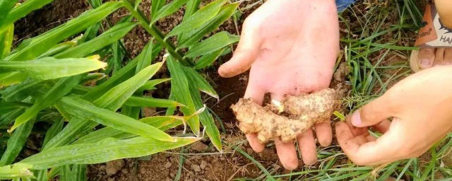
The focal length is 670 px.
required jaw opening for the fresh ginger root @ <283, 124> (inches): 1.8
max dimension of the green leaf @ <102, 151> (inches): 6.6
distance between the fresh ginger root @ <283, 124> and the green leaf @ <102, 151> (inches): 7.6
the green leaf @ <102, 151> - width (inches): 0.8
